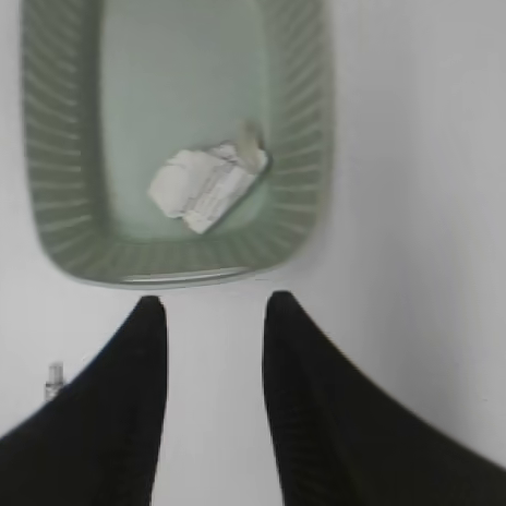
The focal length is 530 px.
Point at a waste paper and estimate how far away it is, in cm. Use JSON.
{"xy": [205, 183], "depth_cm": 34.0}
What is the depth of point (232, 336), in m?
0.358
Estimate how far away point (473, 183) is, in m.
0.363
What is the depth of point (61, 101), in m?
0.306
